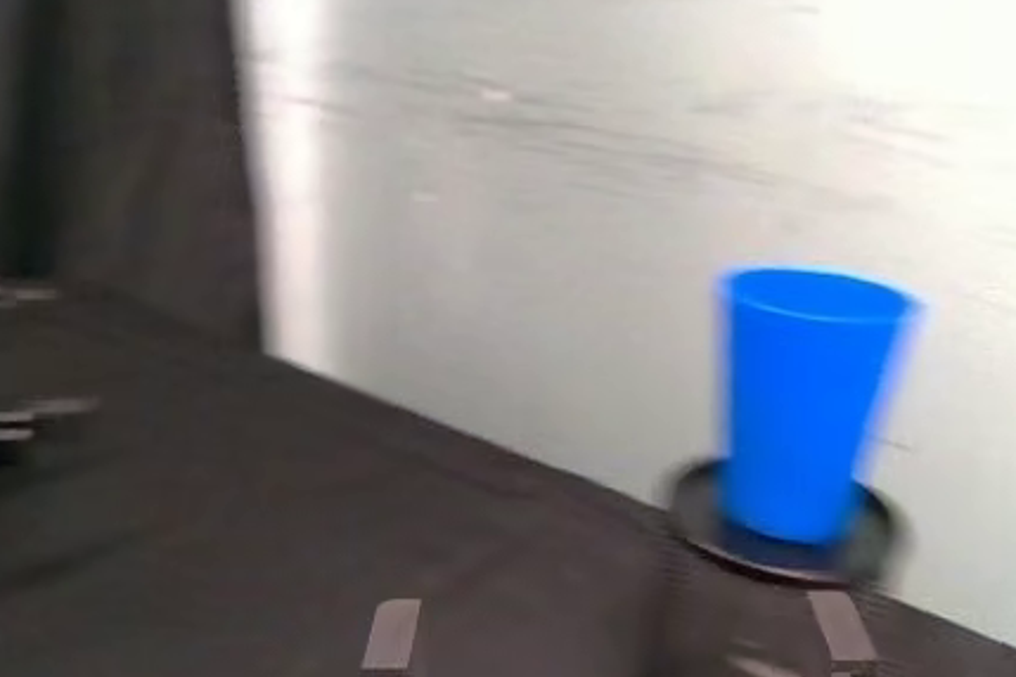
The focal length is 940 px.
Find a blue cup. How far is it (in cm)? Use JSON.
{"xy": [813, 334], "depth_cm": 28.0}
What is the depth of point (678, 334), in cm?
82.1
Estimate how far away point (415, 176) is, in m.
0.96
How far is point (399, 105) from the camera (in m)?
0.95
